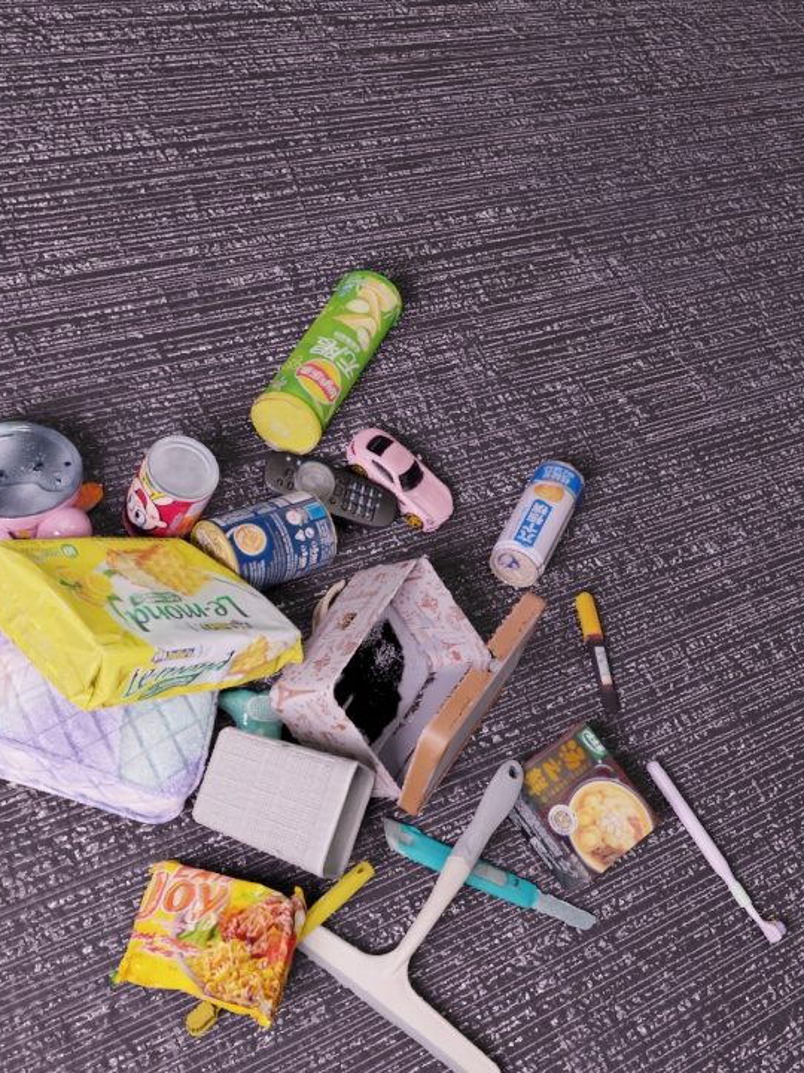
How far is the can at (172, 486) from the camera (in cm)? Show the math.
Edge pixels: (173, 435), (173, 537)
Physical size across the view ≈ 8.9 cm
Size in the image = 537 - 435 = 102 px
Focal length ≈ 1370 px
Depth = focal length * physical size / size in the image = 1370 * 8.9 / 102 = 119.5 cm
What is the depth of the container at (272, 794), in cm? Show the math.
Edge pixels: (204, 774), (361, 824)
Physical size across the view ≈ 12.9 cm
Size in the image = sqrt((361 - 204)^2 + (824 - 774)^2) = 165 px
Depth = focal length * physical size / size in the image = 1370 * 12.9 / 165 = 107.1 cm
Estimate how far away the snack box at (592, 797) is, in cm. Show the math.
Edge pixels: (534, 754), (614, 864)
Physical size across the view ≈ 12.1 cm
Size in the image = sqrt((614 - 534)^2 + (864 - 754)^2) = 136 px
Depth = focal length * physical size / size in the image = 1370 * 12.1 / 136 = 121.9 cm
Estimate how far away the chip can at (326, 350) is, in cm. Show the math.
Edge pixels: (388, 278), (268, 446)
Physical size across the view ≈ 20.4 cm
Size in the image = sqrt((388 - 268)^2 + (446 - 278)^2) = 206 px
Depth = focal length * physical size / size in the image = 1370 * 20.4 / 206 = 135.7 cm
